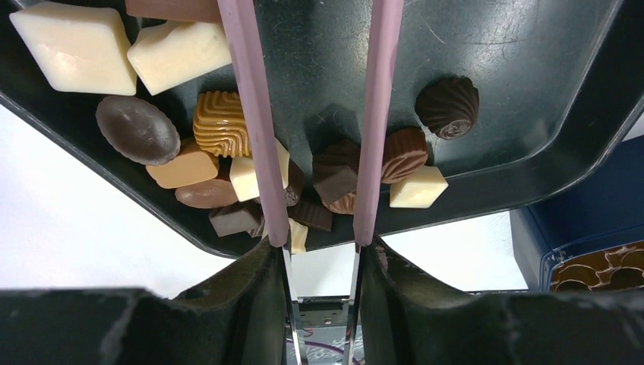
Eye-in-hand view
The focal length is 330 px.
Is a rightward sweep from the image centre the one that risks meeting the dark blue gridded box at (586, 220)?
yes
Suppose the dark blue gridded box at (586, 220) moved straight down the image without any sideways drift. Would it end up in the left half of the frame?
no
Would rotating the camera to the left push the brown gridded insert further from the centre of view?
yes
